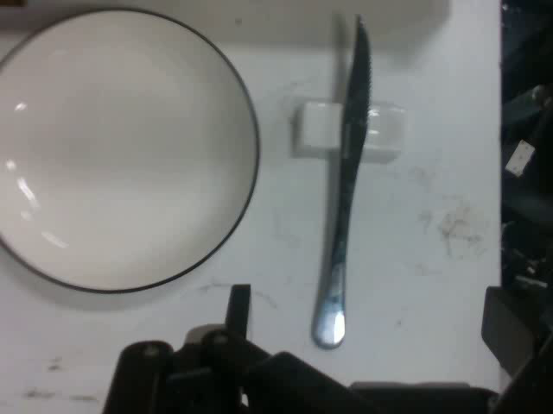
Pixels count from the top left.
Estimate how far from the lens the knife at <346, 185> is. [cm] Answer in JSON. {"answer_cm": 36.2}
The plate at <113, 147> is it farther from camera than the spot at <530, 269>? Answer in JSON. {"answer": false}
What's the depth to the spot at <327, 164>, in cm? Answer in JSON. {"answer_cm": 36.6}
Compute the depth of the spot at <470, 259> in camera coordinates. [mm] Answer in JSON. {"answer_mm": 371}
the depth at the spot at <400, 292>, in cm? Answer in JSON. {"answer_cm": 36.6}
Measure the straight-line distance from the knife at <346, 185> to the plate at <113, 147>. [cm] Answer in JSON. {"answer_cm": 16.0}
